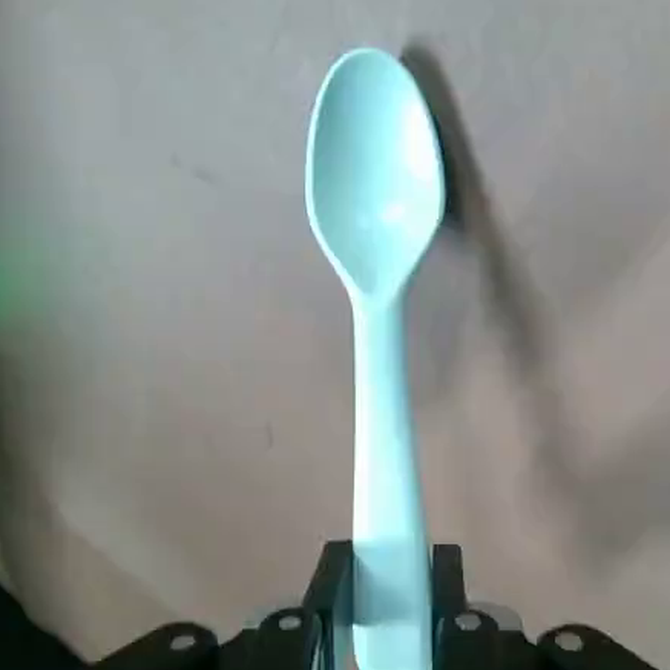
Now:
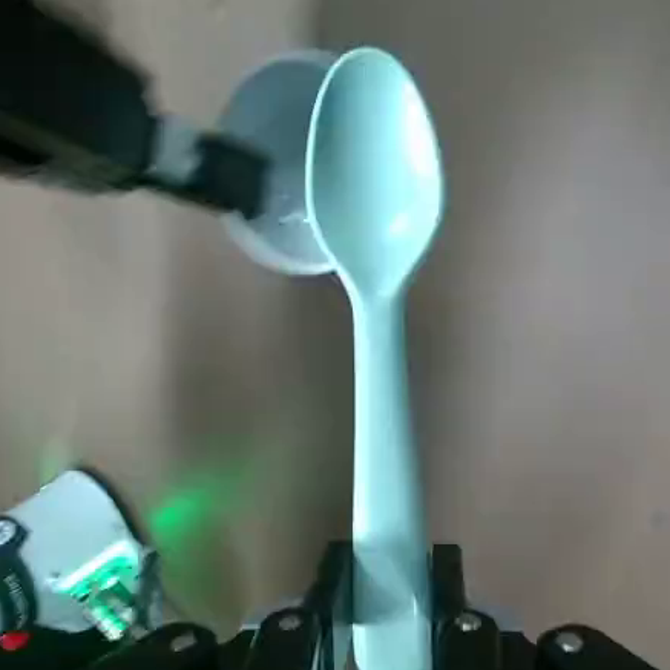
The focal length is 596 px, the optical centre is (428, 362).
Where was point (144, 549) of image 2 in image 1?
out of view
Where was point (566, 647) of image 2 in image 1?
on the gripper
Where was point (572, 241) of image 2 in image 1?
out of view
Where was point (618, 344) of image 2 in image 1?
[164, 130]
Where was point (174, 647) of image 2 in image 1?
on the gripper
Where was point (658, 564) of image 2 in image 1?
[269, 497]
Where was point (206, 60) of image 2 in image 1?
out of view
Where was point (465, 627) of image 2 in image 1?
on the gripper
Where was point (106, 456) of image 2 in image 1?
out of view
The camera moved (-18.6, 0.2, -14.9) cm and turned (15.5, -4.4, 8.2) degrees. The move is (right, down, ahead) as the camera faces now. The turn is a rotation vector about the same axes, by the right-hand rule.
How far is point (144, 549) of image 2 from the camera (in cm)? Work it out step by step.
Match in image 1: out of view, so can't triangulate
Depth by eye ≈ 71.3 cm
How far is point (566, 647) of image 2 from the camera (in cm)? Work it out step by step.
Match in image 1: it moves with the camera, so can't triangulate
Depth by eye ≈ 10.0 cm
